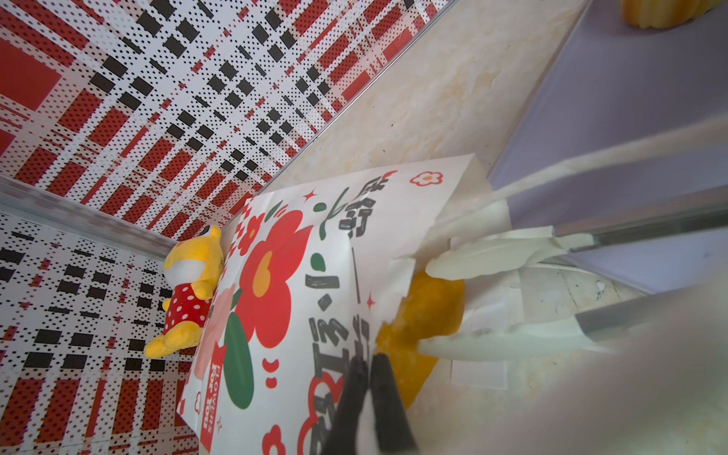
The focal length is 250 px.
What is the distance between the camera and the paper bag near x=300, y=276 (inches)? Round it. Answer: 6 in or so.
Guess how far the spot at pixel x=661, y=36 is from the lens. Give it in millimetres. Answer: 254 mm.
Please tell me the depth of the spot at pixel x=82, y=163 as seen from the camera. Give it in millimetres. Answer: The spot at pixel x=82, y=163 sits about 422 mm away.
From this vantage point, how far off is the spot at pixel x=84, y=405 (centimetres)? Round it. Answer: Around 33 cm.
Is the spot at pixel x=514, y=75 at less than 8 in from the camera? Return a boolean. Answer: False
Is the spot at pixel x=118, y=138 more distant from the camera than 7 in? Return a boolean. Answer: True
